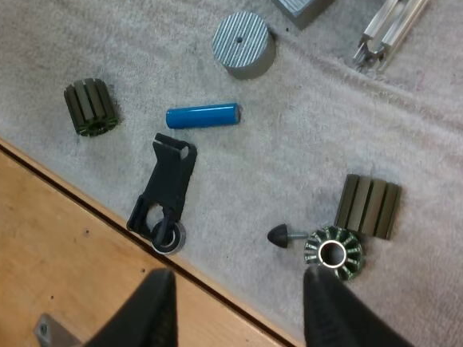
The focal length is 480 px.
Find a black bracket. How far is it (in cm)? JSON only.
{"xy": [166, 191], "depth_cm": 42.2}
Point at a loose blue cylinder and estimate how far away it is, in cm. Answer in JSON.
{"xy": [201, 116], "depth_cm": 42.1}
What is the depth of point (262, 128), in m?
0.416
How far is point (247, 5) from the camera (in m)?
0.441
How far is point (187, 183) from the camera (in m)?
0.429
